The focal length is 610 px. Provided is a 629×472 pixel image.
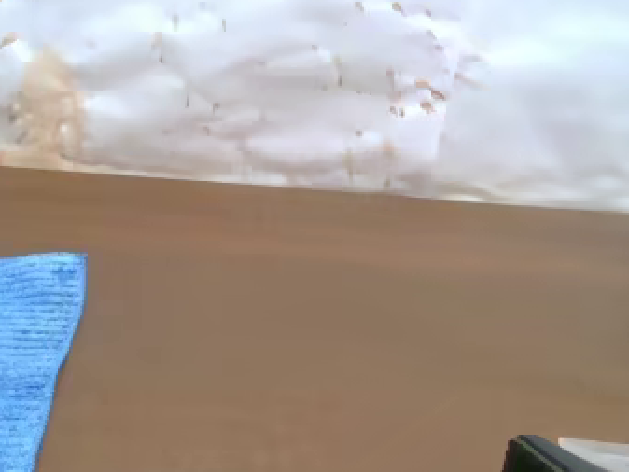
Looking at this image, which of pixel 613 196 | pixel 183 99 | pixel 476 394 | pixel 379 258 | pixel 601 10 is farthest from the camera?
pixel 613 196

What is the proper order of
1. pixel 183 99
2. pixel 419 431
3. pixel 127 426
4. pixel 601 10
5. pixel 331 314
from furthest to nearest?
pixel 601 10
pixel 183 99
pixel 331 314
pixel 419 431
pixel 127 426

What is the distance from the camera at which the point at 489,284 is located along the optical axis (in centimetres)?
52.2

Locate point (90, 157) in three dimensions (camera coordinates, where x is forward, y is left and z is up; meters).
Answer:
(0.574, 0.221, 0.078)

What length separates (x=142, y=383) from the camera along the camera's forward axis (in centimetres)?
33.7

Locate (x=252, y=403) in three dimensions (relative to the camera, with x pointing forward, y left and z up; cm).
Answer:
(34.3, 3.6, -9.6)

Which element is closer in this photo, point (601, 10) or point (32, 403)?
point (32, 403)

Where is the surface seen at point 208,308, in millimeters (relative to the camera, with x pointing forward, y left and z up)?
(414, 75, -51)

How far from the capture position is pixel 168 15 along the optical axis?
0.54 m

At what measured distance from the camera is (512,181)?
2.236 ft

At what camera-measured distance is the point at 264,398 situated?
0.35 metres

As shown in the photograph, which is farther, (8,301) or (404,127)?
(404,127)

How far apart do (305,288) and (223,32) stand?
254 mm

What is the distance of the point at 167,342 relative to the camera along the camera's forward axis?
37.4 cm

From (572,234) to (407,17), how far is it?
266 millimetres

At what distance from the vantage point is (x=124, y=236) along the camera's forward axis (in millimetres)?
479

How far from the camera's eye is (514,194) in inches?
27.13

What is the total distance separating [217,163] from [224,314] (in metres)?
0.23

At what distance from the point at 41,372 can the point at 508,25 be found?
51.5cm

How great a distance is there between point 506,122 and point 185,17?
0.34 m

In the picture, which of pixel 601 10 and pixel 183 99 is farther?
pixel 601 10

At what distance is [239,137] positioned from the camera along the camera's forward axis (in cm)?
59.7

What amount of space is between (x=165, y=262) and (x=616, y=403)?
0.32 metres
